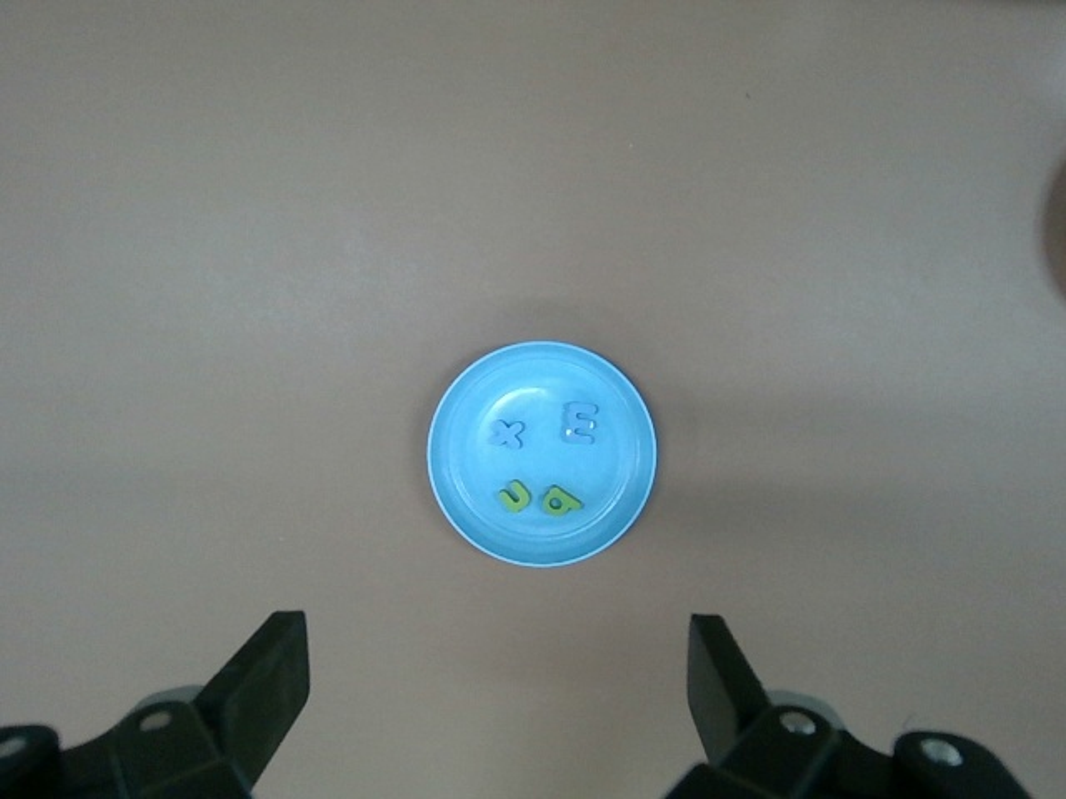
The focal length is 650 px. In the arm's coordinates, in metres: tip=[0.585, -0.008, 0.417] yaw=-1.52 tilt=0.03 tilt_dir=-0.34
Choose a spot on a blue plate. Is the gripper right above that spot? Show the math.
Blue plate: at (542, 433)
Going straight down, the gripper lands at: (522, 446)
Offset right in the image ~ 0.018 m
Offset up in the image ~ 0.011 m
Image right, in the arm's axes = (cos(yaw), sin(yaw)) = (cos(-1.52), sin(-1.52)) = (0.051, -0.999)
Image up, in the arm's axes = (-sin(yaw), cos(yaw)) = (0.999, 0.051)
Move = offset right * image right + offset up * image up = 0.018 * (0.051, -0.999) + 0.011 * (0.999, 0.051) = (0.012, -0.017) m
Target = tip + move = (0.585, -0.008) + (0.012, -0.017) = (0.597, -0.025) m
Length of the move = sqrt(0.012**2 + (-0.017)**2) = 0.021 m
Lined up (within 0.02 m)? 0.021 >= 0.02, so no
